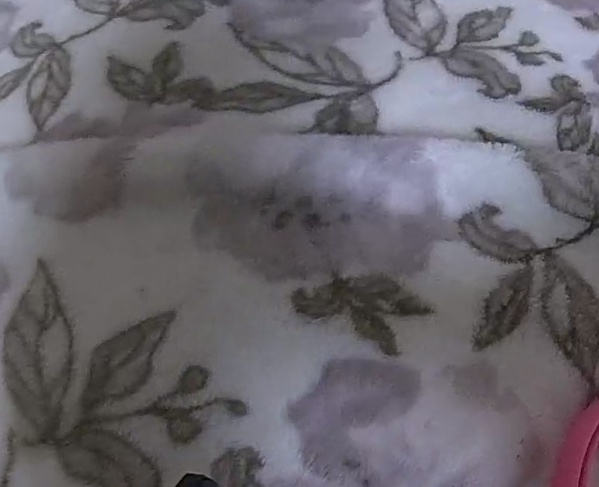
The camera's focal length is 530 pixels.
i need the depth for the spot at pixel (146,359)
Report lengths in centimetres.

14.3 cm

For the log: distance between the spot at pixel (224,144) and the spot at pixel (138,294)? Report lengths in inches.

2.0 in

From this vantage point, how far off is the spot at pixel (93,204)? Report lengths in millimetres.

162 mm

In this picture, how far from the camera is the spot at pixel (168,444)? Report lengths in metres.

0.133 m

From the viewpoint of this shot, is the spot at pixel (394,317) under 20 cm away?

yep

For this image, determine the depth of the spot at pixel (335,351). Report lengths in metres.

0.143 m

